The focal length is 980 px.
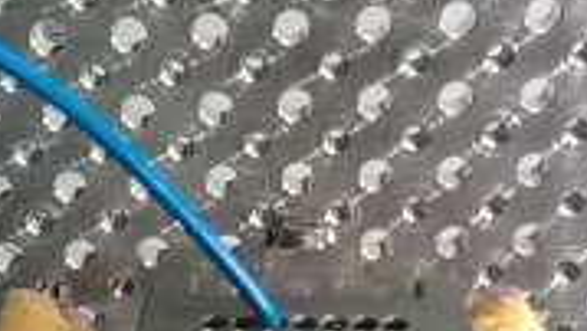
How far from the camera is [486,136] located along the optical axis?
0.255 metres

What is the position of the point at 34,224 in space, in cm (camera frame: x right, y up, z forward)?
(-7.0, -1.6, 26.4)

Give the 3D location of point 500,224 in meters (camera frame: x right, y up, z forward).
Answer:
(0.055, -0.016, 0.264)

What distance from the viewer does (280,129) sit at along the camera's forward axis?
254 mm

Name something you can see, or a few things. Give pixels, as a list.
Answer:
- blue cable [44, 86]

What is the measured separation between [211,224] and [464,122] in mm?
71

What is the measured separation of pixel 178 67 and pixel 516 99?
0.085 meters

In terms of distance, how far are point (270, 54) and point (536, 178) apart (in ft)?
0.252

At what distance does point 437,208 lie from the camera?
0.862 ft

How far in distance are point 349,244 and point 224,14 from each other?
71 mm

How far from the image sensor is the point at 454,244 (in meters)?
0.267

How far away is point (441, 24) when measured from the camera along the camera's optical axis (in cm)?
24.4

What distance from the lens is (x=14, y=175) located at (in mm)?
258

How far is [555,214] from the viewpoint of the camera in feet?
0.864

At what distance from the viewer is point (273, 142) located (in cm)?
25.5
